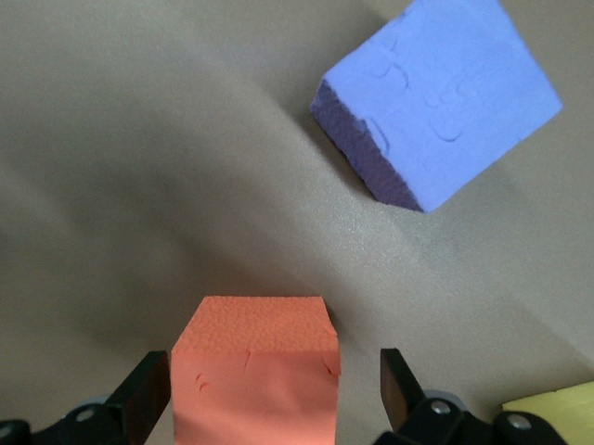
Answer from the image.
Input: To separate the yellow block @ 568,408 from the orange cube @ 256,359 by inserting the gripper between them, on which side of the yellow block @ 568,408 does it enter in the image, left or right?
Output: Left
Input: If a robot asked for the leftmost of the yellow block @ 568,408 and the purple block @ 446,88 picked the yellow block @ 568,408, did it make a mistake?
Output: Yes
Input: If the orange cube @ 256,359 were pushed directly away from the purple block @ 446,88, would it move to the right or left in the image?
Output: Left
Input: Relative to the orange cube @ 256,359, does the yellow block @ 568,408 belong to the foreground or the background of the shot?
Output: The background
